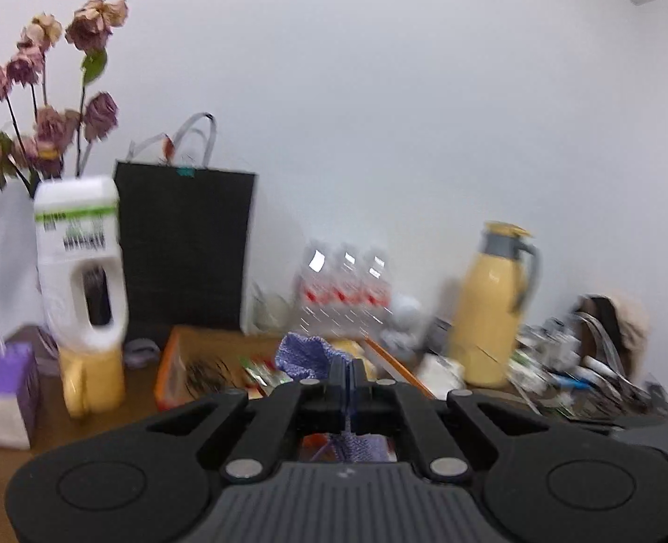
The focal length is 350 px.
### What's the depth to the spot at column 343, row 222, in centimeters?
~70.0 centimeters

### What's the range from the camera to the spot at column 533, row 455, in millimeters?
~58 millimeters

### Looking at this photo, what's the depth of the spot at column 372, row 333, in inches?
~29.0 inches

